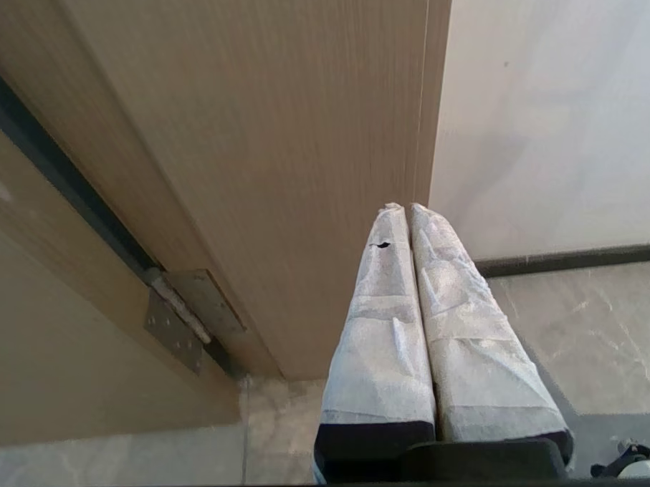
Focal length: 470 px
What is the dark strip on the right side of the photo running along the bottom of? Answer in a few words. The white wall
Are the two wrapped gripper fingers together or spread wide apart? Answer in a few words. Close together
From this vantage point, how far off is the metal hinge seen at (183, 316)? Roughly 53.2 centimeters.
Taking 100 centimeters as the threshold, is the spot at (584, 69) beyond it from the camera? no
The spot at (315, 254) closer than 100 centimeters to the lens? yes
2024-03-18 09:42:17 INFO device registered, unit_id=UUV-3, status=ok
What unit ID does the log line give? The log line gives the unit ID as UUV-3.
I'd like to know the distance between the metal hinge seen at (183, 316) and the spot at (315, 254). Roughly 19.0 centimeters.
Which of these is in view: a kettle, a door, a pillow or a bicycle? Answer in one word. Door
